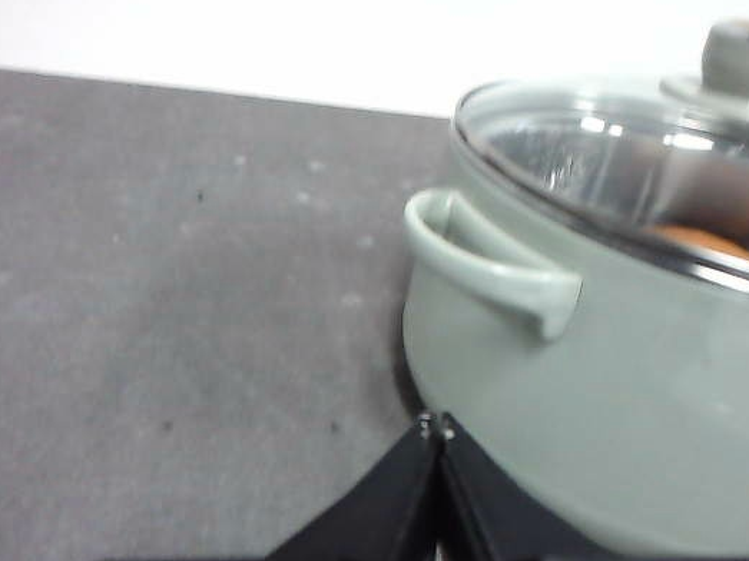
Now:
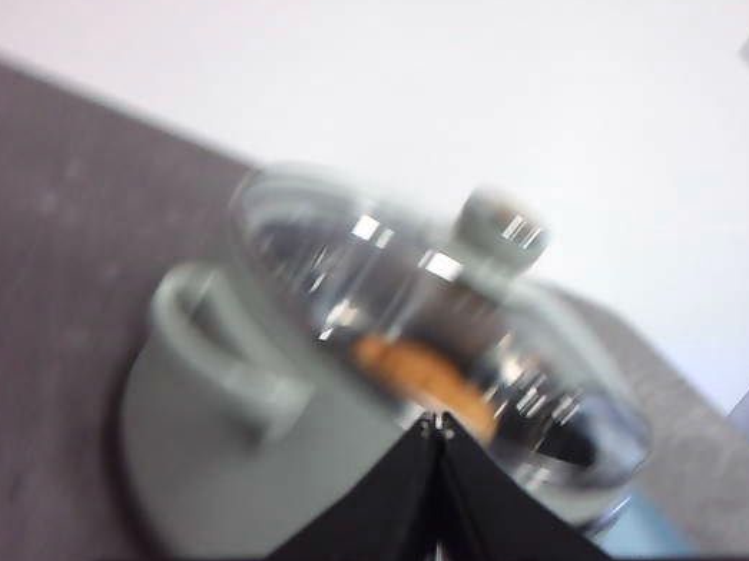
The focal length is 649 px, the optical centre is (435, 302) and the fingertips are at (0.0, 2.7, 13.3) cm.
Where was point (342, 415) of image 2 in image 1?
[627, 289]
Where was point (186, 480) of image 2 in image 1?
[479, 391]
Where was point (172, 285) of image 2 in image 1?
[419, 207]
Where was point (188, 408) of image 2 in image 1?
[462, 324]
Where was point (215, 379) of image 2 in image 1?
[482, 282]
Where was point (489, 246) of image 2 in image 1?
out of view
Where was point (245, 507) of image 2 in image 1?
[542, 406]
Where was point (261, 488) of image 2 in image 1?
[554, 384]
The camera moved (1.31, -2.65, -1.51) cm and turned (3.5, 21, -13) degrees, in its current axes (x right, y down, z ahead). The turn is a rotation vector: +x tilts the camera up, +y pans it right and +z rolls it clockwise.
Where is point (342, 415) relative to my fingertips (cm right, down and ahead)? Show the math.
In image 1: (627, 289)
Lens distortion: small
With the camera's turn undone = (627, 289) rotated by (-3.5, -21, 13) degrees = (379, 344)
Parallax in y = 344 − 415 = -71 px
Pixels from centre = 344 − 302 = 42 px
Depth = (focal length × move down − pixels from centre × move ahead) ÷ parallax = (649 × (-2.65) − 42 × (-1.51)) ÷ (-71) = (-1719.85 − (-63.42)) ÷ (-71) = -1656.43 ÷ (-71) = 23.3 cm
Right of the camera = (x − centre x) × depth ÷ focal length = (342 − 435) × 23.3 ÷ 649 = -3.3 cm
Down from the camera = (y − centre y) × depth ÷ focal length = (415 − 302) × 23.3 ÷ 649 = 4.1 cm
From the fingertips = (right, down, depth) − fingertips = (-3.3, 4.1, 23.3) − (0.0, 2.7, 13.3) = (-3.3, 1.4, 10.0) cm
Is that point where the fingertips would close? no
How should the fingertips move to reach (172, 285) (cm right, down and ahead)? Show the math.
In image 1: (419, 207)
Lens distortion: small
With the camera's turn undone = (419, 207) rotated by (-3.5, -21, 13) degrees = (190, 212)
Parallax in y = 212 − 285 = -73 px
Pixels from centre = 212 − 302 = -90 px
Depth = (focal length × move down − pixels from centre × move ahead) ÷ parallax = (649 × (-2.65) − (-90) × (-1.51)) ÷ (-73) = (-1719.85 − 135.9) ÷ (-73) = -1855.75 ÷ (-73) = 25.4 cm
Right of the camera = (x − centre x) × depth ÷ focal length = (172 − 435) × 25.4 ÷ 649 = -10.3 cm
Down from the camera = (y − centre y) × depth ÷ focal length = (285 − 302) × 25.4 ÷ 649 = -0.7 cm
From the fingertips = (right, down, depth) − fingertips = (-10.3, -0.7, 25.4) − (0.0, 2.7, 13.3) = (-10.3, -3.4, 12.1) cm
Is that point where the fingertips would close? no
